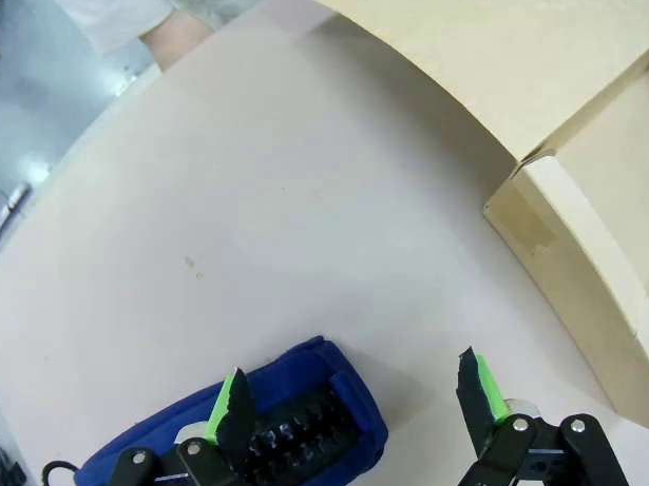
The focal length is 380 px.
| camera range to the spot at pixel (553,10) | 173 millimetres |
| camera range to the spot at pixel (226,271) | 261 millimetres |
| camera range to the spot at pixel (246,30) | 297 millimetres |
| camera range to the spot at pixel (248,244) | 262 millimetres |
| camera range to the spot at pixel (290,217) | 260 millimetres |
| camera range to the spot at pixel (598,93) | 153 millimetres |
